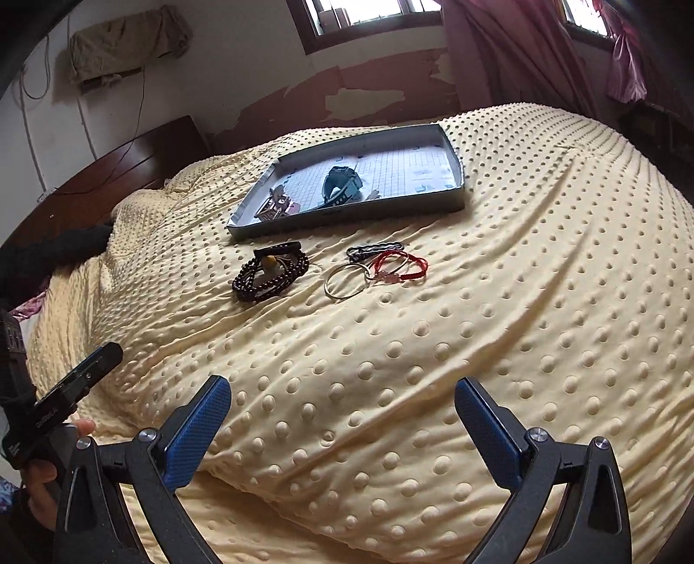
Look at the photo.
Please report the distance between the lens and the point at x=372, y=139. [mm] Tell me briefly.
Along the camera's viewing axis, the point at x=372, y=139 is 444 millimetres out.
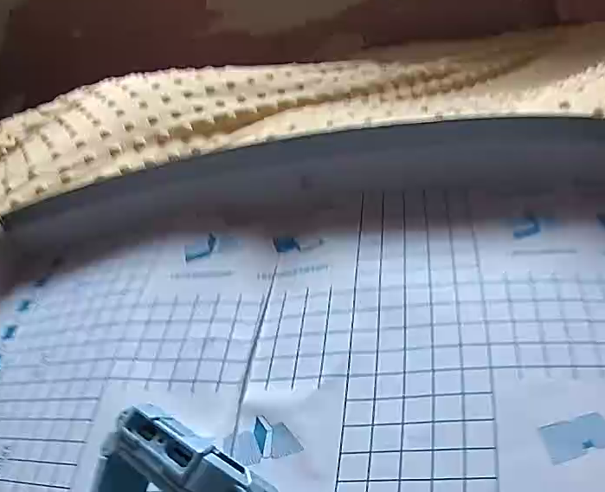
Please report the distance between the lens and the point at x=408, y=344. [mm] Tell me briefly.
Along the camera's viewing axis, the point at x=408, y=344 is 182 millimetres out.
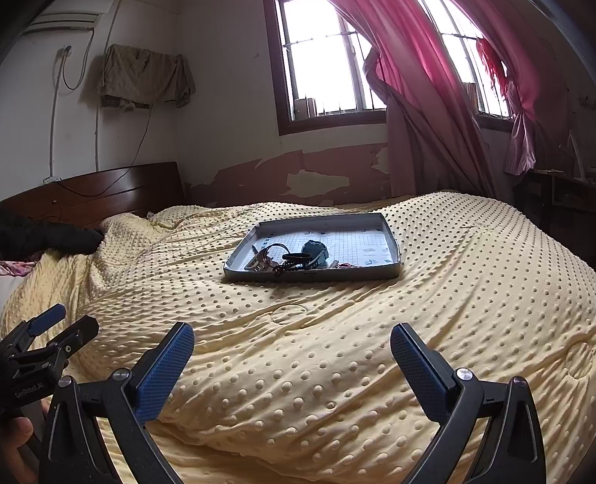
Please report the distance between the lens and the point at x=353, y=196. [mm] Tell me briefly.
Along the camera's viewing axis, the point at x=353, y=196 is 1303 millimetres out.
